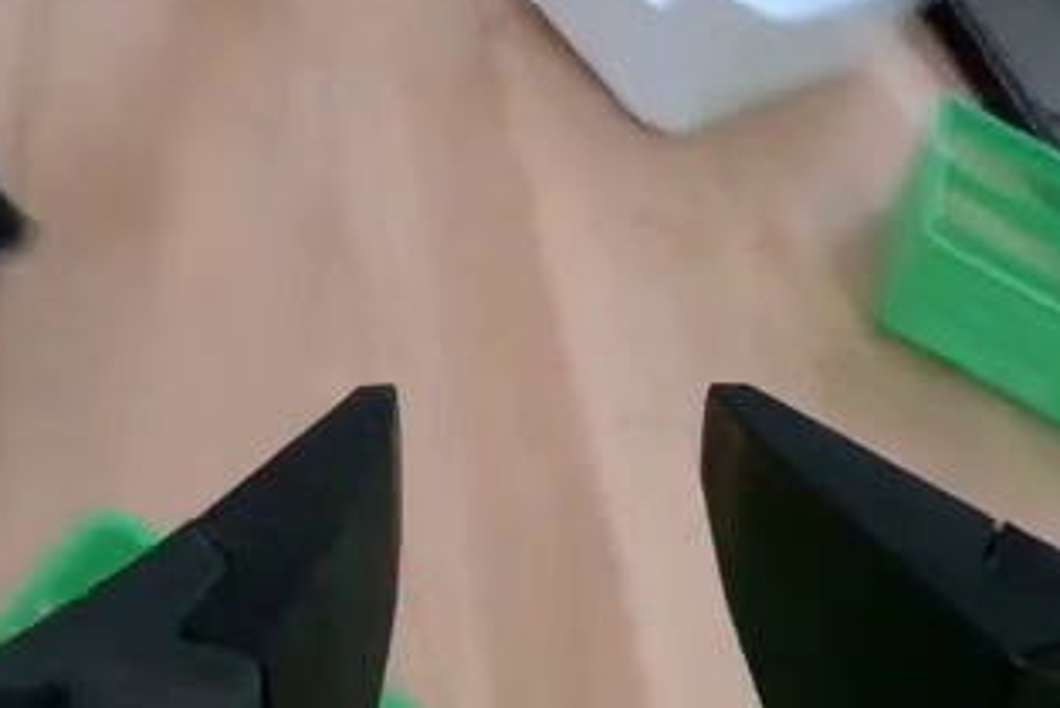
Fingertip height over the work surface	8 inches.
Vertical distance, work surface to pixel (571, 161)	0 inches.
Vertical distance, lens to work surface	11 inches.
